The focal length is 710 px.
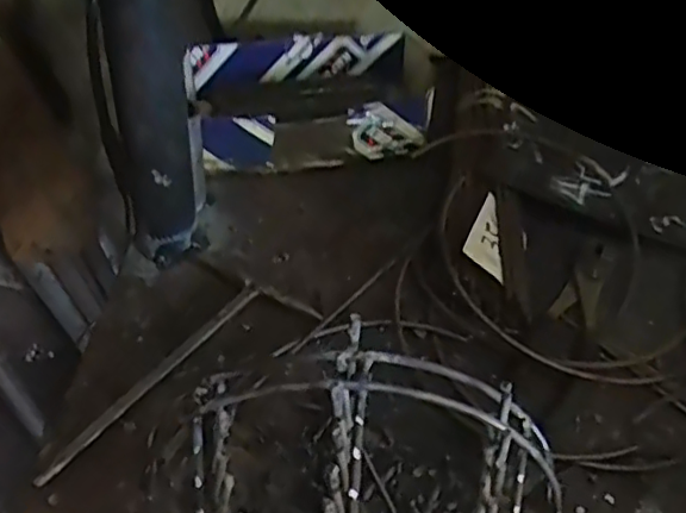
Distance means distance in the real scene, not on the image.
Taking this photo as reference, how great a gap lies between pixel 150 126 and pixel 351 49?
0.962 feet

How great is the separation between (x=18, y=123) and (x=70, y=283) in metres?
0.35

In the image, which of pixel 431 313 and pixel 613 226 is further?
pixel 613 226

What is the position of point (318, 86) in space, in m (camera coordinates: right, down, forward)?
(-0.026, -0.179, 0.744)

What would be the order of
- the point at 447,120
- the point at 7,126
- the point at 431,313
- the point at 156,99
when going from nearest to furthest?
the point at 156,99, the point at 431,313, the point at 447,120, the point at 7,126

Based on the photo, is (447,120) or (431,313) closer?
(431,313)

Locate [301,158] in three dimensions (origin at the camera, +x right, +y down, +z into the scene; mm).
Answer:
(-38, -91, 663)

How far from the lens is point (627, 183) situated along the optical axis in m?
0.64

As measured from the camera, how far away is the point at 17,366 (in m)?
1.52

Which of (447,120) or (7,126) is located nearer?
(447,120)

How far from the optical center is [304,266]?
1.940 feet

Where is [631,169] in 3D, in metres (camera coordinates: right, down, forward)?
(0.267, -0.081, 0.656)

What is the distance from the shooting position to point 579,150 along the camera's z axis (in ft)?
2.17

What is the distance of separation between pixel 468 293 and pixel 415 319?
1.80 inches

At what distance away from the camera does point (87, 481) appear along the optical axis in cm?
44.0

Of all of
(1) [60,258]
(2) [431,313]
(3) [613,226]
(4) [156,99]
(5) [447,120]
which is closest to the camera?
(4) [156,99]

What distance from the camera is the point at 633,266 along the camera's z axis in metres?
0.59

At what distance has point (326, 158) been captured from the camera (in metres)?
0.67

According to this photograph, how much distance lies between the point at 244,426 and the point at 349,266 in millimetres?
173

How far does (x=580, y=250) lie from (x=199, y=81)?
404mm

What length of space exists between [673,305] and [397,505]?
0.29 metres

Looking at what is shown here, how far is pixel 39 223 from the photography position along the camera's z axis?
3.630 ft

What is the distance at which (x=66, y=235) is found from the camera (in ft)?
3.79
